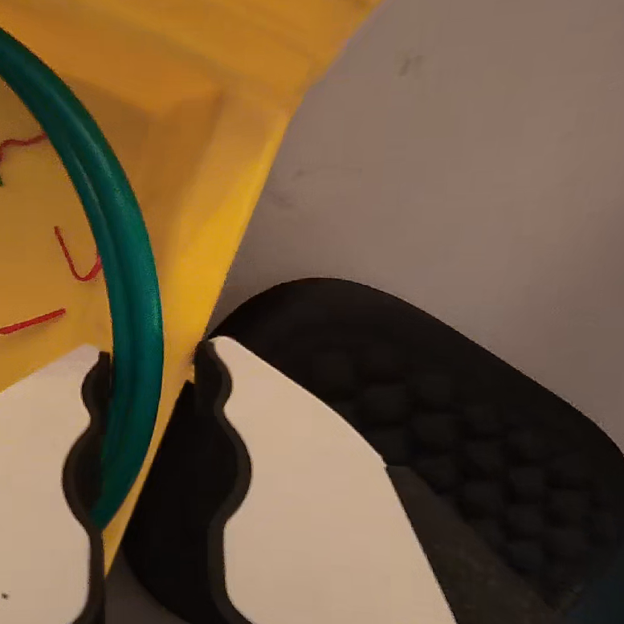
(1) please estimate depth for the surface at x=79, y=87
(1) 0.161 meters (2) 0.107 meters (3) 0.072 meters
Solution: 1
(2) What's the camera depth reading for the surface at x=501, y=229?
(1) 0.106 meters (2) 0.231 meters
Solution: 2
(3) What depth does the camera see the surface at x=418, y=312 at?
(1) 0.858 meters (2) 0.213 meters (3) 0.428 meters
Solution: 2
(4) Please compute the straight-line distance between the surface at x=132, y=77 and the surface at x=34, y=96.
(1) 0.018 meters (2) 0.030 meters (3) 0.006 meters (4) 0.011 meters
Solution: 2
